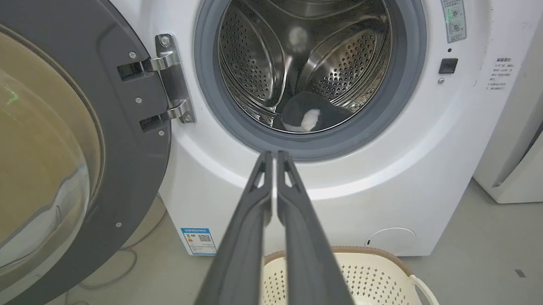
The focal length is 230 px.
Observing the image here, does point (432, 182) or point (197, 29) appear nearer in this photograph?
point (197, 29)

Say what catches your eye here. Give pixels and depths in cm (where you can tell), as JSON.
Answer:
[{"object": "plush toy", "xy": [309, 117]}, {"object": "drum", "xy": [347, 67], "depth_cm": 70.1}]

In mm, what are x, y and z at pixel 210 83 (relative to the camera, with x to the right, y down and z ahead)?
(-97, -109, 358)

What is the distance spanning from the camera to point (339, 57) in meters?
0.69

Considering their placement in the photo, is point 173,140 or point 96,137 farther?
point 173,140

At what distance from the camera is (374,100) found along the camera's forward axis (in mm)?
396

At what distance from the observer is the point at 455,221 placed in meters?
0.64

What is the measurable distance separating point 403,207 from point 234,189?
1.117ft

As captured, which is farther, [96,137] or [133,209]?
[133,209]

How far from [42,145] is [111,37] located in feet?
0.47

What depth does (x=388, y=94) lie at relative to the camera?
36.2cm

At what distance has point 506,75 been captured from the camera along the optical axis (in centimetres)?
29.4

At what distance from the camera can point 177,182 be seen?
45.7 cm

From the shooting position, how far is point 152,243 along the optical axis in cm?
68.7

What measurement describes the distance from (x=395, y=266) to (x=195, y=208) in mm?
412

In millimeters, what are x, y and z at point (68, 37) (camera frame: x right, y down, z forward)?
(-215, -122, 234)

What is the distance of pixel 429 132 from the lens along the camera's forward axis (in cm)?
37.2

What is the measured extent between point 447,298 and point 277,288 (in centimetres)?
38.1
